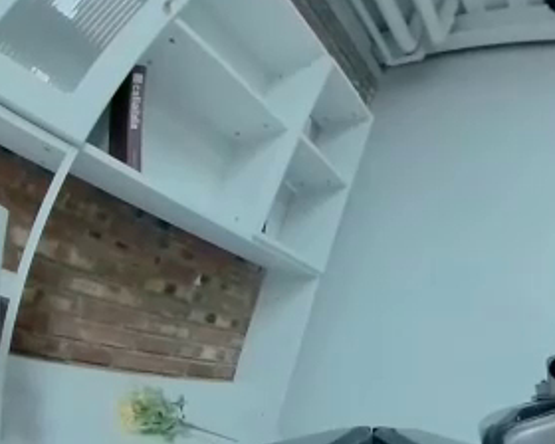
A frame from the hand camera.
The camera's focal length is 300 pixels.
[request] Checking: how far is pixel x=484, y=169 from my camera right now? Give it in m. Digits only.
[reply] 1.021
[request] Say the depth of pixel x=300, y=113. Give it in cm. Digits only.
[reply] 84.9
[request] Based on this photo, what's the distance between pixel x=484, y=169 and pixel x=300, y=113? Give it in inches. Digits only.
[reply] 30.2
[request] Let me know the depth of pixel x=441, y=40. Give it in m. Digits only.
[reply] 1.240
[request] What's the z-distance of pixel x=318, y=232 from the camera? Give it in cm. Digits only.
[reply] 97.8
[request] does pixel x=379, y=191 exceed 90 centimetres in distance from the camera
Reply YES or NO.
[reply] YES
